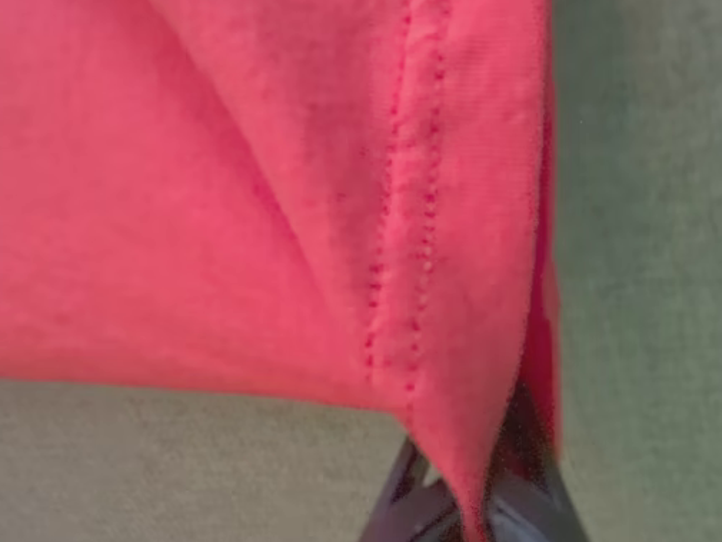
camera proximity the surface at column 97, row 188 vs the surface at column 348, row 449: The surface at column 97, row 188.
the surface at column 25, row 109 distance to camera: 15.6cm.
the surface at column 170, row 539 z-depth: 23.0cm.
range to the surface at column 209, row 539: 22.0cm.
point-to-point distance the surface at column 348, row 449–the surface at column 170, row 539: 8.6cm.
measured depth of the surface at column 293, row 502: 19.5cm.
